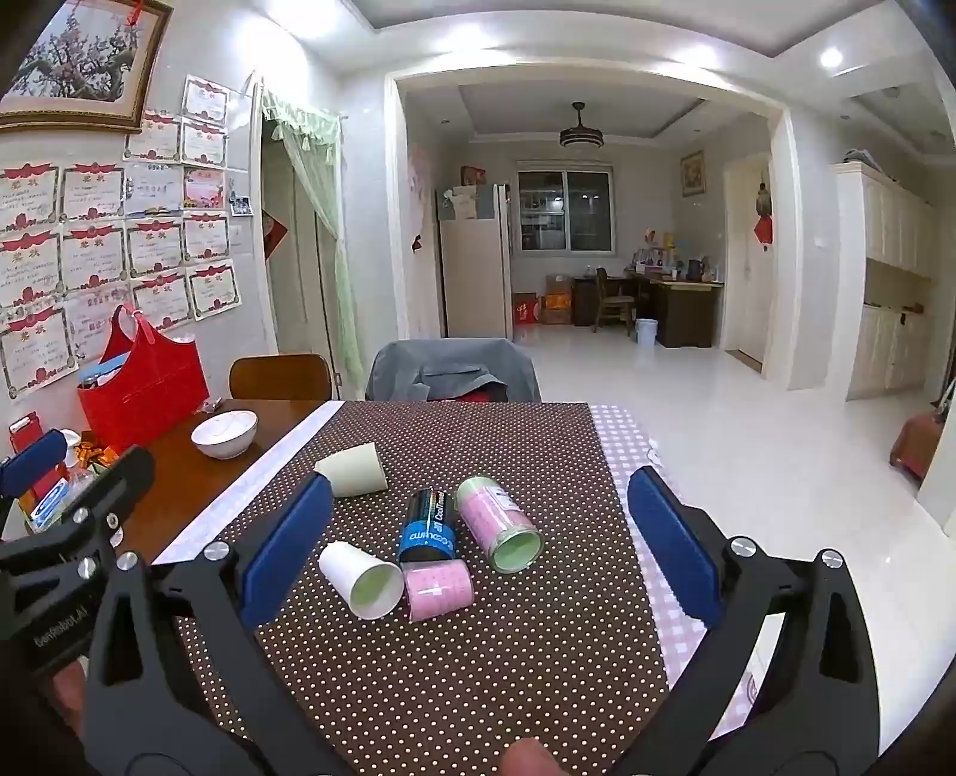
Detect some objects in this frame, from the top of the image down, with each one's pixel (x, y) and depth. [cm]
green curtain: [311, 138]; 168.8 cm
framed picture: [693, 171]; 354.1 cm
refrigerator: [475, 240]; 374.8 cm
brown wooden chair: [617, 306]; 437.7 cm
white trash bin: [646, 328]; 362.9 cm
gray jacket: [448, 368]; 110.6 cm
brown wooden chair: [300, 376]; 106.5 cm
white bowl: [227, 435]; 69.3 cm
white paper cup: [358, 470]; 52.0 cm
blue and black can: [428, 534]; 38.1 cm
white paper cup: [371, 587]; 34.4 cm
pink tape roll: [433, 589]; 31.6 cm

